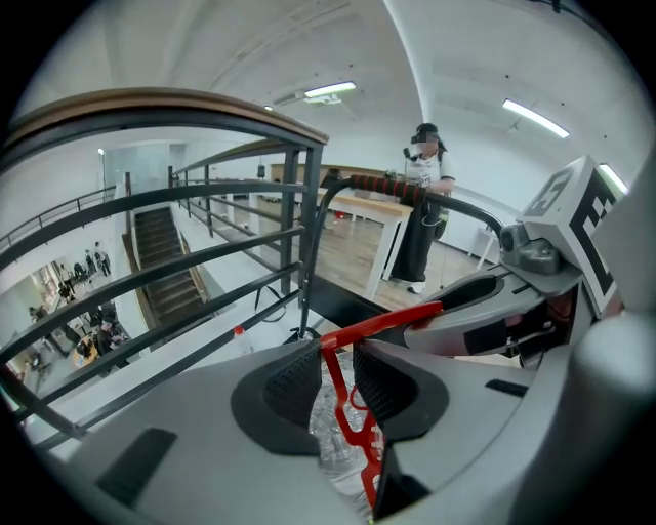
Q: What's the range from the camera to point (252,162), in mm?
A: 4551 millimetres
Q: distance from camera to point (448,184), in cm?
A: 102 centimetres
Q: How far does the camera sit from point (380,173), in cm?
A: 366 centimetres
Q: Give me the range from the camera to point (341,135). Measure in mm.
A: 3764 millimetres
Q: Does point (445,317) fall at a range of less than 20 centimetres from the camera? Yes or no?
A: Yes
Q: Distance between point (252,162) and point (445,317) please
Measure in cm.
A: 642 centimetres
